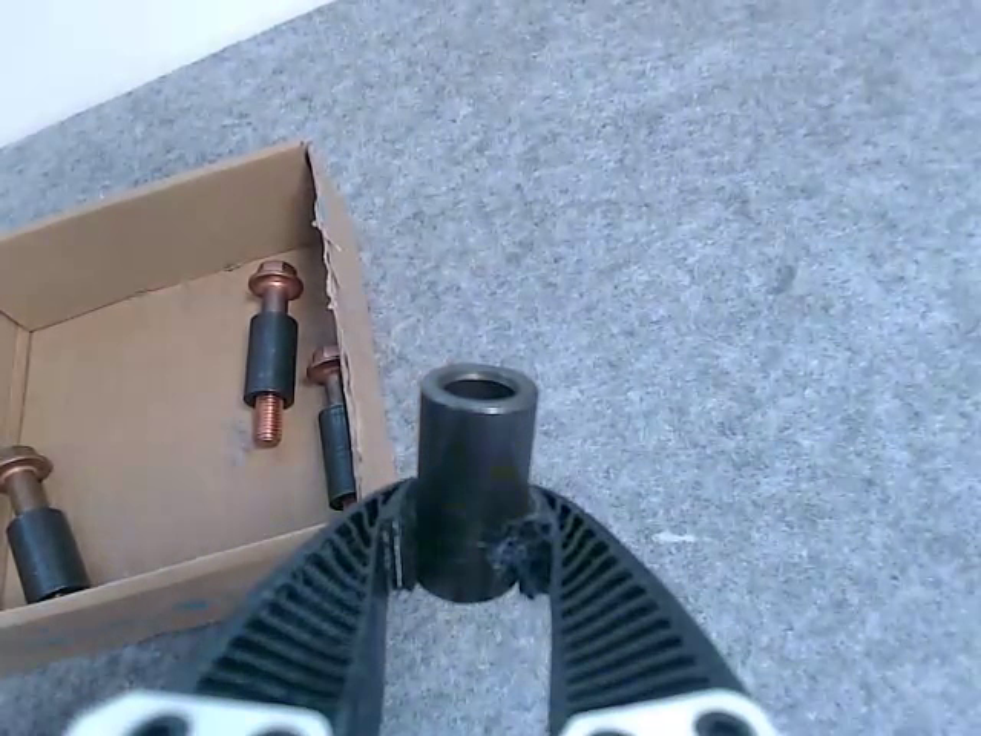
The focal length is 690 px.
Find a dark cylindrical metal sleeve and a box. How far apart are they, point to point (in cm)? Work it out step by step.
Dark cylindrical metal sleeve: pixel (270, 361), depth: about 25.6 cm
Box: pixel (127, 305), depth: about 30.1 cm
Difference in the image plane: about 8.1 cm
Depth difference = 30.1 - 25.6 = 4.5 cm
Distance = sqrt(difference in the image plane^2 + depth difference^2) = sqrt(8.1^2 + 4.5^2) = 9.3 cm
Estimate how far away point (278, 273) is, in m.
0.271
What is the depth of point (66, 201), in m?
0.344
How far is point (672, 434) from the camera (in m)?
0.235
